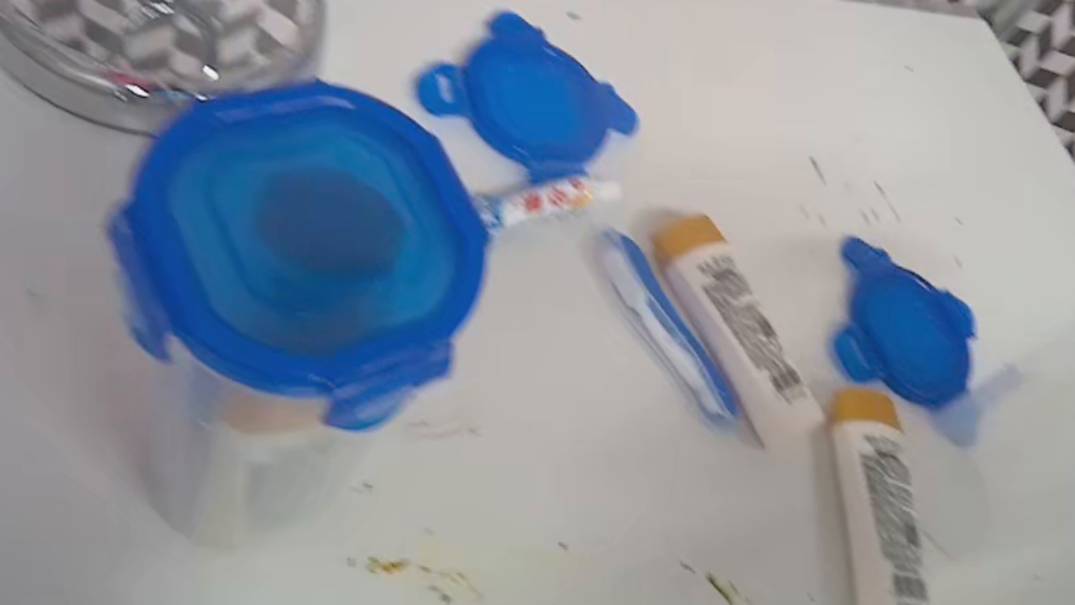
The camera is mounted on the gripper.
What is the depth value of the cap at (302, 239)?
(A) 5.9 cm
(B) 21.9 cm
(C) 42.3 cm
(D) 11.4 cm
B
What is the depth value of the small toothpaste tube at (710, 287)?
(A) 44.9 cm
(B) 24.4 cm
(C) 13.3 cm
(D) 82.4 cm
A
Please estimate how far the small toothpaste tube at (710, 287) lies from the cap at (302, 239).
(A) 42.1 cm
(B) 26.5 cm
(C) 66.8 cm
(D) 16.7 cm
B
I'm curious how wide the cap at (302, 239) is.
(A) 12.9 cm
(B) 3.9 cm
(C) 8.6 cm
(D) 5.8 cm
C
